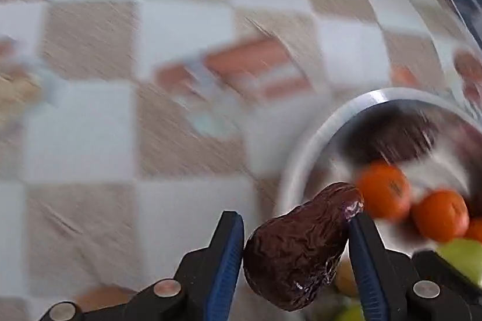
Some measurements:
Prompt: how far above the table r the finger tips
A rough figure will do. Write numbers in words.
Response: seven centimetres

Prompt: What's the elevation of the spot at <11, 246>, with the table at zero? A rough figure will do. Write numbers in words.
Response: zero centimetres

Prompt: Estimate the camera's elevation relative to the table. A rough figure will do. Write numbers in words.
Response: nineteen centimetres

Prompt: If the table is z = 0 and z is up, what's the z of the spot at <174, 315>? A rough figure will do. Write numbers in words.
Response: eleven centimetres

